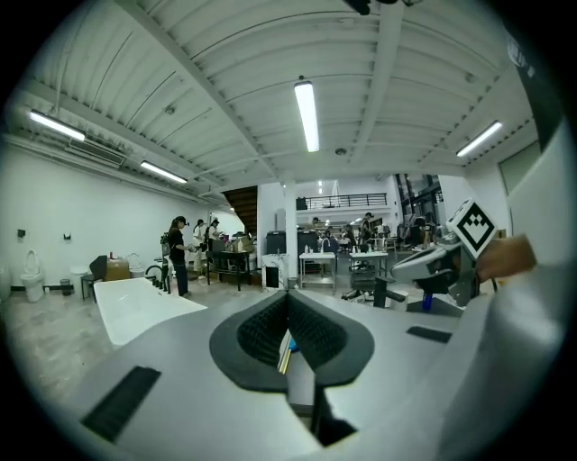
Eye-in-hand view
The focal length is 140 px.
I want to know how far the point at (187, 162) is from the camera. I need it in cm. 246 cm
Is the point at (338, 140) more than 400 cm from where the picture was taken? Yes or no? No
Please report the distance between the lens and the point at (350, 149). I need it in cm. 241 cm
If I drew a straight line from the point at (338, 140) to the point at (350, 149), how long would it be (cm)? 39 cm
camera distance: the point at (187, 165) less than the point at (242, 218)? Yes or no? Yes
